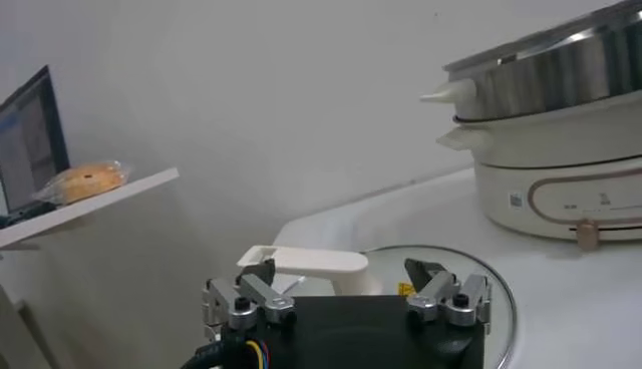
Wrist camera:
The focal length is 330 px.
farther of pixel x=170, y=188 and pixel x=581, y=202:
pixel x=170, y=188
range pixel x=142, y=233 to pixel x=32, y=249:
39.0 cm
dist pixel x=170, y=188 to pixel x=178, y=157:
8.9 cm
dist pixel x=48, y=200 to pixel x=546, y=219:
63.7 cm
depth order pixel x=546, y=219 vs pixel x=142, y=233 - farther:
pixel x=142, y=233
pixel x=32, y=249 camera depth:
100.4 cm
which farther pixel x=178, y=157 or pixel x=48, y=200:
pixel x=178, y=157
